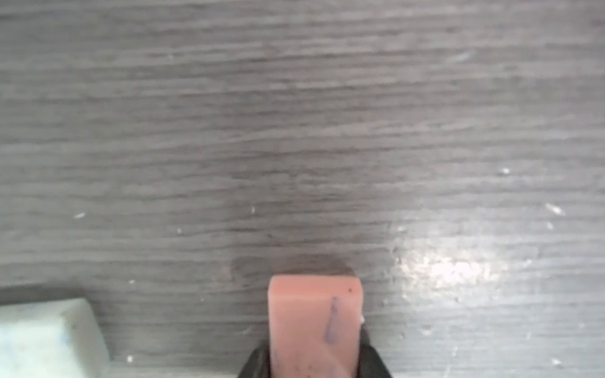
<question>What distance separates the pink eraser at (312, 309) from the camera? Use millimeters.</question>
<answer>78mm.</answer>
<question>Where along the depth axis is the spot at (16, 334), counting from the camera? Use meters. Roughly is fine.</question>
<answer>0.08m.</answer>
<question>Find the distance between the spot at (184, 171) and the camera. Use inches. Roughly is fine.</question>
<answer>3in.</answer>
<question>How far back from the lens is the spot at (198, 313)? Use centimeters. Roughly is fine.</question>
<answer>9cm.</answer>
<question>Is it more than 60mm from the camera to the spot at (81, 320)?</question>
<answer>Yes.</answer>
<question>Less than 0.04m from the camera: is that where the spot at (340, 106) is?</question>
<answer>No.</answer>
